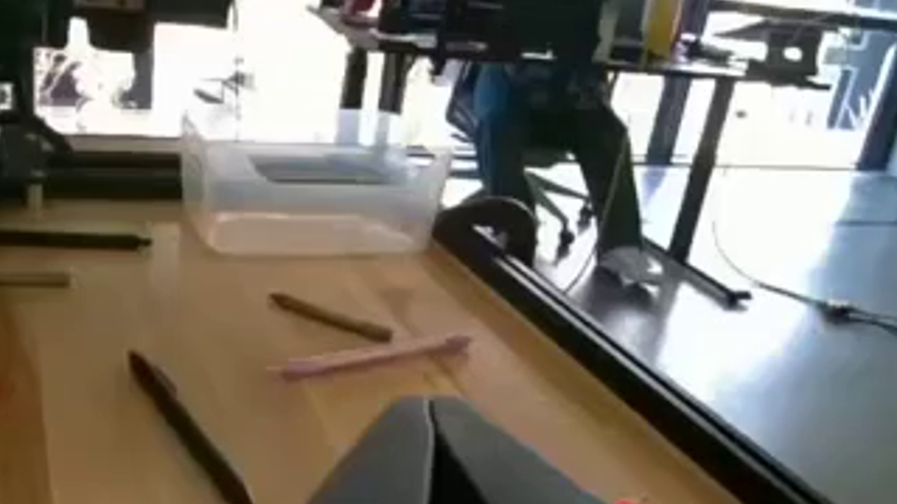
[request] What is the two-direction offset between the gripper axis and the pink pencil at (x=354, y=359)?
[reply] left: 0.3 in, then down: 6.9 in
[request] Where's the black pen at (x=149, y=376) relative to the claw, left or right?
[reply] left
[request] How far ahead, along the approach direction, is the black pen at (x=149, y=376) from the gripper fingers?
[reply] ~13.1 in
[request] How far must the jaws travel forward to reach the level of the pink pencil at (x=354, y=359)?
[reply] ~15.1 in
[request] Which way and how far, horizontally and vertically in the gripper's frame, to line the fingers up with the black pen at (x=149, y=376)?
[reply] left: 4.6 in, then down: 6.3 in
